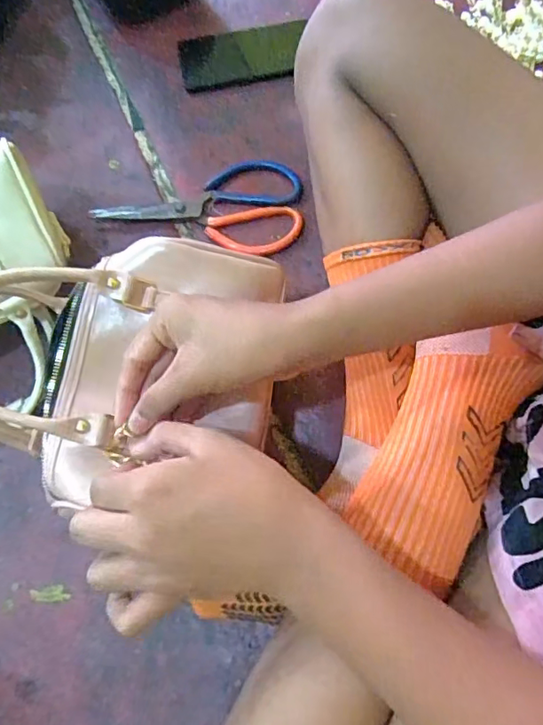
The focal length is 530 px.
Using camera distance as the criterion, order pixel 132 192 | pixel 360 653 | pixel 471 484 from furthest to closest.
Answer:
1. pixel 132 192
2. pixel 471 484
3. pixel 360 653

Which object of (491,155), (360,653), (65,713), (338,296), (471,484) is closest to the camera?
(360,653)

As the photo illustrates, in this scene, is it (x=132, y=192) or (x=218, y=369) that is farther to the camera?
(x=132, y=192)

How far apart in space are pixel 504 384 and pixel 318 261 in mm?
224

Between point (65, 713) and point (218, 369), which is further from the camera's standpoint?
point (65, 713)

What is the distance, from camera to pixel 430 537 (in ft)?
1.22

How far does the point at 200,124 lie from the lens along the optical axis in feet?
1.97

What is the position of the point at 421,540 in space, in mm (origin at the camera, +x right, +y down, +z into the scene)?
(102, 115, 368)

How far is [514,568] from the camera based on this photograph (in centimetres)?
35.9

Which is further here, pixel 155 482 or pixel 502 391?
pixel 502 391

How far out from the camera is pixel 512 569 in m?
0.36

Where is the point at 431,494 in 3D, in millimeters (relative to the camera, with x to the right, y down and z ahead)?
(113, 88, 380)

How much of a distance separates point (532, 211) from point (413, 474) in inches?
7.84

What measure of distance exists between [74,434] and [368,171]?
0.996 ft

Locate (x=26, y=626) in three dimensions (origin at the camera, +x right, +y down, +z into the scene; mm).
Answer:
(-200, 212, 500)

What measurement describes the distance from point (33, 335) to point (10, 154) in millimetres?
155

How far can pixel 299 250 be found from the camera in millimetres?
547

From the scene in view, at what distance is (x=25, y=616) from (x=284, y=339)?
348 mm

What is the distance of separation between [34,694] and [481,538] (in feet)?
1.23

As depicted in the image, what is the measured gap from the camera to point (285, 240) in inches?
21.61

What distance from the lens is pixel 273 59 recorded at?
23.46 inches

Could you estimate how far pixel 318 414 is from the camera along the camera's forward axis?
19.97 inches

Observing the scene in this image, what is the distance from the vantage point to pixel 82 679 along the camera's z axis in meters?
0.48
